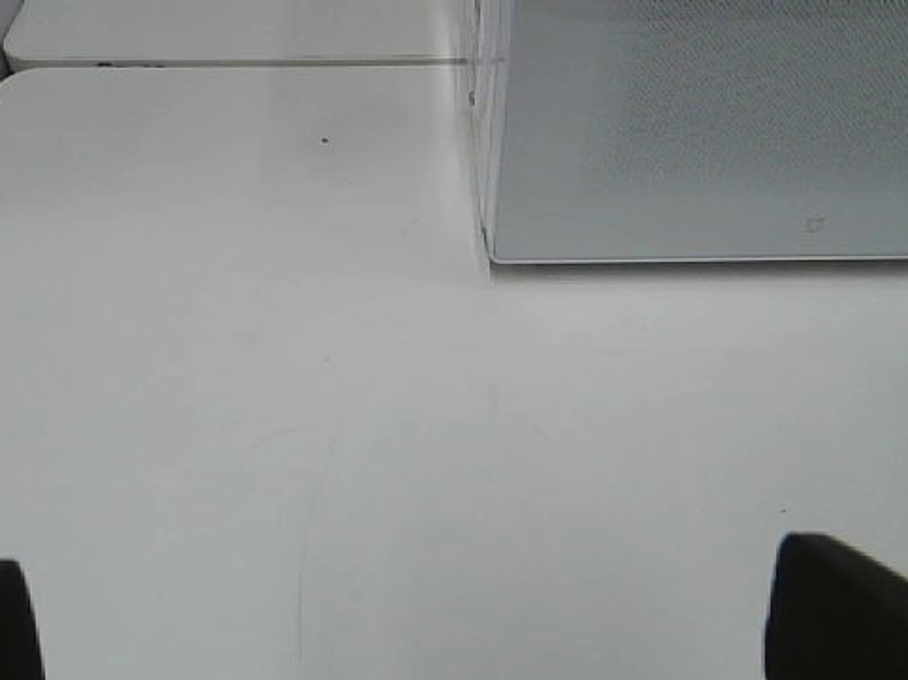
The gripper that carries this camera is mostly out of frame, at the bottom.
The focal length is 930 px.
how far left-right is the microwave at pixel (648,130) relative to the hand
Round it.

Right 5 inches.

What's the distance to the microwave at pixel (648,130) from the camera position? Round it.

Around 18 inches.

